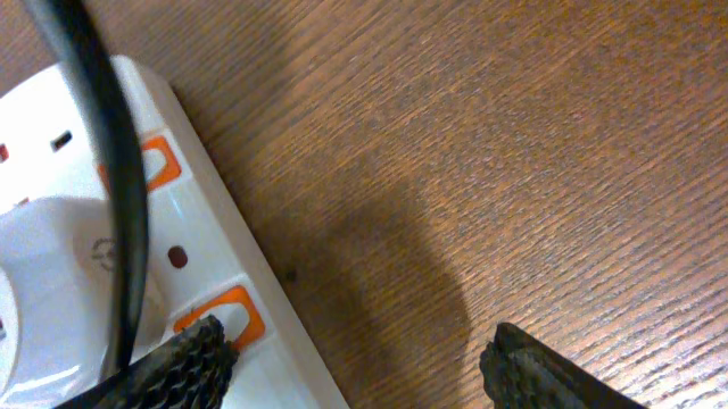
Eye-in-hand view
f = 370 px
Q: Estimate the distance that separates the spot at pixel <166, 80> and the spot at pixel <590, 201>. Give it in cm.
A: about 15.7 centimeters
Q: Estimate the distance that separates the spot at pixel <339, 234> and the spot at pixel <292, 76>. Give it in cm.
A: about 6.0 centimeters
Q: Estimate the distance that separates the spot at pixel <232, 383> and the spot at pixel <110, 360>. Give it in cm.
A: about 3.2 centimeters
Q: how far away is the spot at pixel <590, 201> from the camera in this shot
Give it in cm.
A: about 10.9 centimeters
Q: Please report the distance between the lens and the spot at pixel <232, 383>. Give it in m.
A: about 0.099 meters
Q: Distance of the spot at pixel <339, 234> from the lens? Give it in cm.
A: about 12.4 centimeters
